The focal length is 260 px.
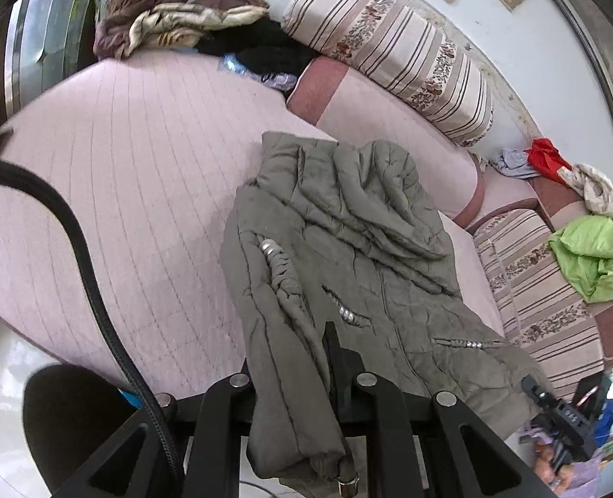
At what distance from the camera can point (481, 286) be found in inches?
28.73

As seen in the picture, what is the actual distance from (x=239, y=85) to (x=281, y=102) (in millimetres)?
137

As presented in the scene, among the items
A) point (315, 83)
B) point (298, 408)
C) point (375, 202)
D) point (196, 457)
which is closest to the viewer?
point (196, 457)

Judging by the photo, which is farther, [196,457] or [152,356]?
[152,356]

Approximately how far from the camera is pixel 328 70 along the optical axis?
2.070ft

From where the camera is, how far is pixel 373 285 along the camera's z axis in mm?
366

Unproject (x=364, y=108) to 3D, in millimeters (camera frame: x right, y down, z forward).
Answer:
(170, -410, 662)

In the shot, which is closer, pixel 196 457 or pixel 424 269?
pixel 196 457

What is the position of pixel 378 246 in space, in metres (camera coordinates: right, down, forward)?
(0.109, -0.005, 0.385)

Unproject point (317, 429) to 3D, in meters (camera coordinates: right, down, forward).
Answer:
(0.003, 0.052, 0.061)

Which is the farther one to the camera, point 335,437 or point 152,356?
point 152,356

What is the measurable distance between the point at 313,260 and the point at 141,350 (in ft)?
0.730

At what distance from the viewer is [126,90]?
1.234 feet

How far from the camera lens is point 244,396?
0.072 metres

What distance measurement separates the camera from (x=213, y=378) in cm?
21.9

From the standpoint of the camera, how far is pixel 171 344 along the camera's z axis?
0.216 metres

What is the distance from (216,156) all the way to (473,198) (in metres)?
0.879

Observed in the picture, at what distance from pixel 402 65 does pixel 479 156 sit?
597mm

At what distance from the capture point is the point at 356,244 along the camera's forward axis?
375mm

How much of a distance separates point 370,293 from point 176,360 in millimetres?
262

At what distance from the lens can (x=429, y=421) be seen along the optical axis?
0.196 ft

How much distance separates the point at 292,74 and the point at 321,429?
847 mm

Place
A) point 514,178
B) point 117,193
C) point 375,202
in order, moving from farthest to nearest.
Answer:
point 514,178 → point 375,202 → point 117,193
